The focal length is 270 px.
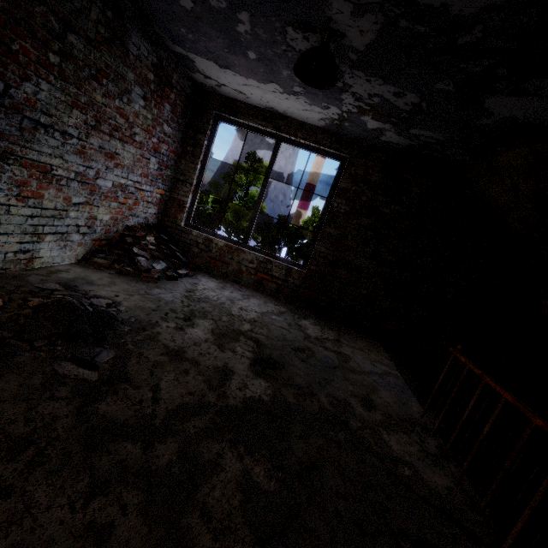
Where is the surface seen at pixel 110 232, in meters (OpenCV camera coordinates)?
(-2.47, -0.63, 4.13)

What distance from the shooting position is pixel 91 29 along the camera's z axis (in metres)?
2.80

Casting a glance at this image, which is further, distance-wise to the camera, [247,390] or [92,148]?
[92,148]

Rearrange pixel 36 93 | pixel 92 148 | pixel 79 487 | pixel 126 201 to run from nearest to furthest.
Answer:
pixel 79 487 → pixel 36 93 → pixel 92 148 → pixel 126 201

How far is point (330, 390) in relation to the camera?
281cm

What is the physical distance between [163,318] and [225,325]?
75 centimetres

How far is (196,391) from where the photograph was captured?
2.12 metres

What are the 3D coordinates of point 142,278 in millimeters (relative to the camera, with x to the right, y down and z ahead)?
(-1852, 66, 3861)

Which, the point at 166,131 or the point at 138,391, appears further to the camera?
the point at 166,131

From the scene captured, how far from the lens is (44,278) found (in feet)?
9.80

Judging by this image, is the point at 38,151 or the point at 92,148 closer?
the point at 38,151

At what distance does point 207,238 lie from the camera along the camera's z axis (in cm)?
538

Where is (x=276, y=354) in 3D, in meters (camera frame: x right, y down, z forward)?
(0.03, 0.93, 3.17)

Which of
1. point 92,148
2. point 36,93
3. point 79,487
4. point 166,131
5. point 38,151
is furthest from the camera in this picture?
point 166,131

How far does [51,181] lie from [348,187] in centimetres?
424

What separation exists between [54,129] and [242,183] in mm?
21394

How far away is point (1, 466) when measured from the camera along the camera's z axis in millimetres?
1229

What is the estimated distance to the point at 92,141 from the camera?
130 inches

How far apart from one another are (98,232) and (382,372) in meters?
4.42

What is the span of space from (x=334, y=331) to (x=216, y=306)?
81.2 inches

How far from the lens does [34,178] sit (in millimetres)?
2793

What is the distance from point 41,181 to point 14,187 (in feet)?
0.91

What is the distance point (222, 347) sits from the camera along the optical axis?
114 inches
